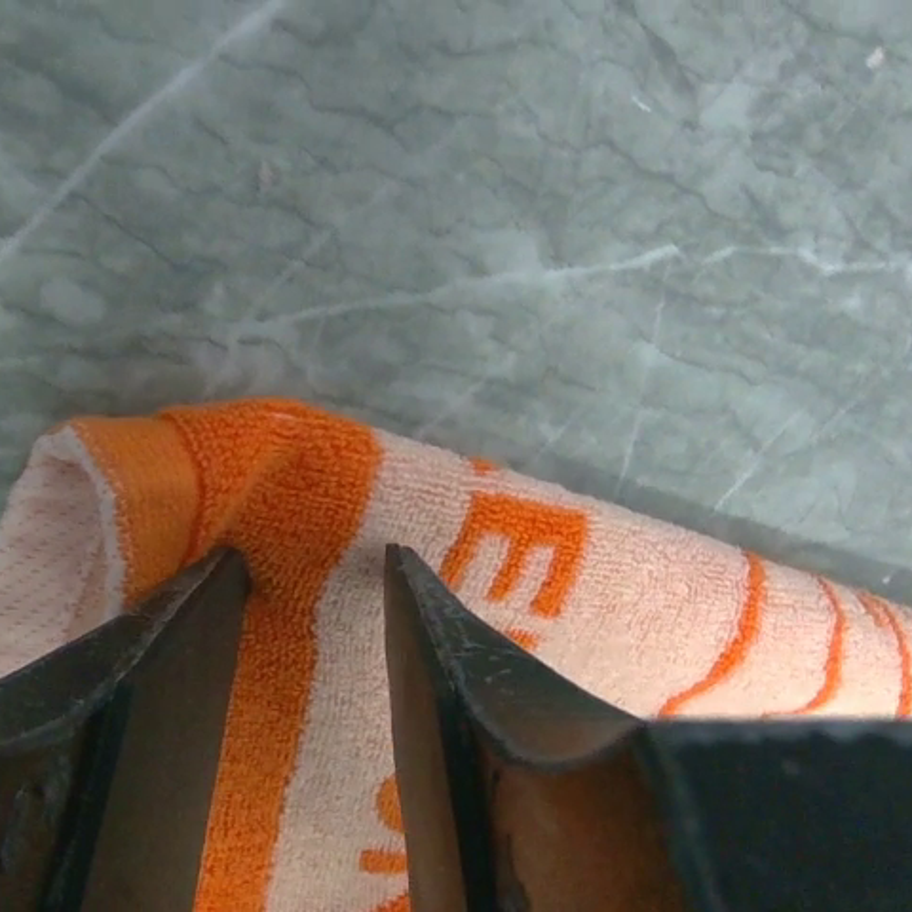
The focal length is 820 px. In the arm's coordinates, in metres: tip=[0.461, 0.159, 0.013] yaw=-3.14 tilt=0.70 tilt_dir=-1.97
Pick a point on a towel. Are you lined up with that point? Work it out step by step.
Towel: pixel (690, 627)
Where the gripper would land if lowered vertically: (304, 557)
Offset right in the image ≈ 0.084 m
Offset up in the image ≈ -0.022 m
Image right, in the arm's axes = (cos(yaw), sin(yaw)) = (cos(-3.14), sin(-3.14)) = (-1.000, -0.002)
Image up, in the arm's axes = (-sin(yaw), cos(yaw)) = (0.002, -1.000)
Move = offset right * image right + offset up * image up = 0.084 * (-1.000, -0.002) + (-0.022) * (0.002, -1.000) = (-0.084, 0.022) m
Goal = tip + move = (0.461, 0.159) + (-0.084, 0.022) = (0.377, 0.181) m
Distance to move = sqrt((-0.084)^2 + 0.022^2) = 0.087 m
Lined up (within 0.02 m)? 0.087 >= 0.02, so no
